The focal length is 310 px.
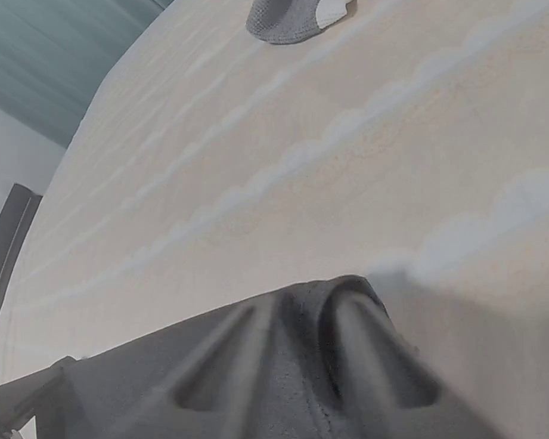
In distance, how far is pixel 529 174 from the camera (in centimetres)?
8.3

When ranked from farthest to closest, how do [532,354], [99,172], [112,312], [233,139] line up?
1. [99,172]
2. [112,312]
3. [233,139]
4. [532,354]

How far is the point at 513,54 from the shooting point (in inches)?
3.68

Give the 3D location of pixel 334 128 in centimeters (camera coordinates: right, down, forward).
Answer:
(3.1, -4.6, 15.3)

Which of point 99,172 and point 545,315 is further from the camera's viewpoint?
point 99,172

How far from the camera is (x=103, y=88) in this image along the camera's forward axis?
3.507 ft

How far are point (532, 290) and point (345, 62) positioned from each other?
150 millimetres

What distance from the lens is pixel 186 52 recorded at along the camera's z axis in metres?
0.41

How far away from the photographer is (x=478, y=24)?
0.354ft

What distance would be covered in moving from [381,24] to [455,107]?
0.09 metres

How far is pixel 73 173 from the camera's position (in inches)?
26.14

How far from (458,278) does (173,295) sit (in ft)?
0.54

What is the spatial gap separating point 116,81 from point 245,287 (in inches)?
37.74

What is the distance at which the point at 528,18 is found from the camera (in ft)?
0.29

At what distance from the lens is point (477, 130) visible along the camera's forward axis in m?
0.10

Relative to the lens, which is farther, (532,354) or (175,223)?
(175,223)

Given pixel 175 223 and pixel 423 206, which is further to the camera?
pixel 175 223

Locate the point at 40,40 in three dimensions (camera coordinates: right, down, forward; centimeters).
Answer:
(-143.9, -96.0, 139.1)

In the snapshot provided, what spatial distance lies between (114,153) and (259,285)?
0.40 metres

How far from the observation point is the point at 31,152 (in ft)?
6.80

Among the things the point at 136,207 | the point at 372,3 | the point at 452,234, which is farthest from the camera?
the point at 136,207

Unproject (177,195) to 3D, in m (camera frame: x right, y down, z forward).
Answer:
(-0.077, -0.017, 0.244)

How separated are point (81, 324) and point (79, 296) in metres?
0.04
